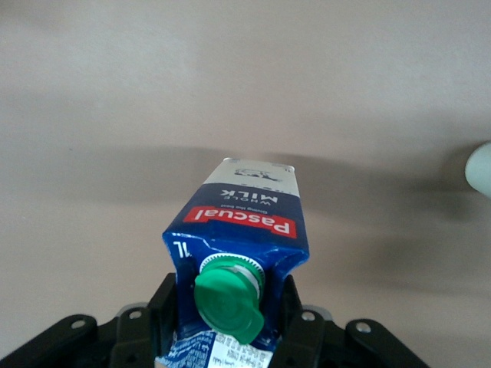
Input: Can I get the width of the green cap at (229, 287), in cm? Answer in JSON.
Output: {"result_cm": 2.9}
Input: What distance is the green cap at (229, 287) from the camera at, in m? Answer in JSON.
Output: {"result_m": 0.126}
